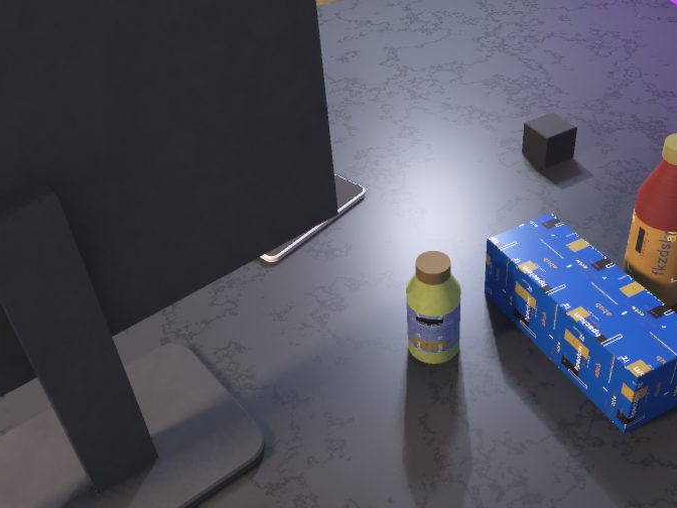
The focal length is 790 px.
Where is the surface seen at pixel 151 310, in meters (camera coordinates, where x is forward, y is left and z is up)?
(0.611, 0.145, -0.044)

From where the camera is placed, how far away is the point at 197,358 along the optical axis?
0.74 m

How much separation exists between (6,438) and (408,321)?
0.37 m

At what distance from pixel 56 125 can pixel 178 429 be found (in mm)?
301

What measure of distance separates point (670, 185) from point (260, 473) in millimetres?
415

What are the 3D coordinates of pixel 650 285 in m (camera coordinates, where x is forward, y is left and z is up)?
(0.719, -0.282, -0.029)

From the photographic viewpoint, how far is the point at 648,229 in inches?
27.01

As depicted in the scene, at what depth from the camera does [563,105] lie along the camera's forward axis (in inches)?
41.19

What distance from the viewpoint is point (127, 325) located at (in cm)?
60.3

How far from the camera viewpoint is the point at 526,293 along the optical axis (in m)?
0.71

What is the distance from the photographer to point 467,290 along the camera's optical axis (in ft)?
2.60

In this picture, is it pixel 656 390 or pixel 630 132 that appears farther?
pixel 630 132

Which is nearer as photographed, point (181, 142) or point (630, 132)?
point (181, 142)

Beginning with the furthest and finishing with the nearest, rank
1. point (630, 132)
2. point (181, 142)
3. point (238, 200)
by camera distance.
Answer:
point (630, 132) → point (238, 200) → point (181, 142)

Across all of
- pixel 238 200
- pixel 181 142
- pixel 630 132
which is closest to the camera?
pixel 181 142

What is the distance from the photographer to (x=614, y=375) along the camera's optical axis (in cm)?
63.3

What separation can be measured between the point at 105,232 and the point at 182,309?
267mm

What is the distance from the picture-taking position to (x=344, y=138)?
1.03 metres

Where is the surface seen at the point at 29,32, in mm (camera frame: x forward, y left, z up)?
(452, 178, 127)

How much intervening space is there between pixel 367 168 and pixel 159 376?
0.39 m

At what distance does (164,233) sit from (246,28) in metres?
0.16

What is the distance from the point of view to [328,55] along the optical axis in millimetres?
1213
